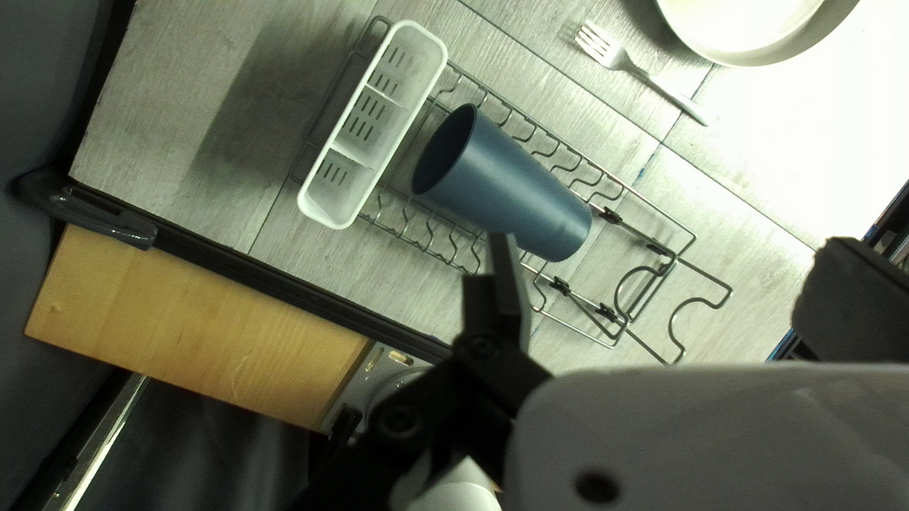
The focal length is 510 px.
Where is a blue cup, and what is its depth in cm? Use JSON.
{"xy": [481, 178], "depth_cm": 39.7}
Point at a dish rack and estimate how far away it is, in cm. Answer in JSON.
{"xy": [450, 240], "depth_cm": 51.1}
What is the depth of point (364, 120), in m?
0.436
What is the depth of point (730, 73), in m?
0.511
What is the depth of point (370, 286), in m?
0.512
